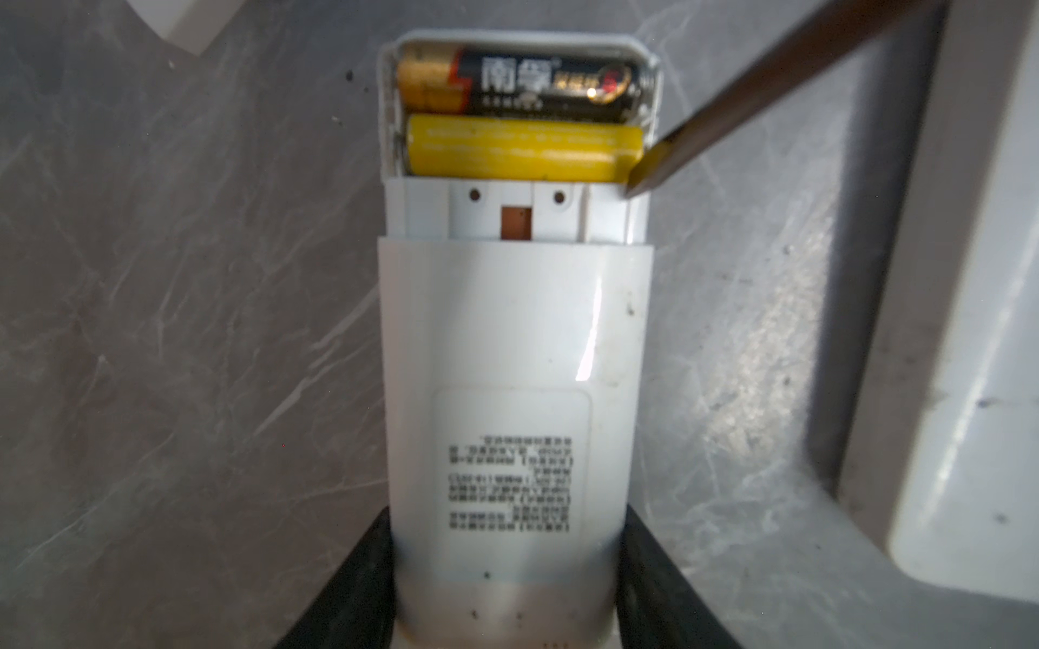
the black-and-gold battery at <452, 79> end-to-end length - 46 millimeters
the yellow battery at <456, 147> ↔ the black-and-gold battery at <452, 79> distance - 10 millimeters
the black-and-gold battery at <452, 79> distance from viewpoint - 65 millimeters
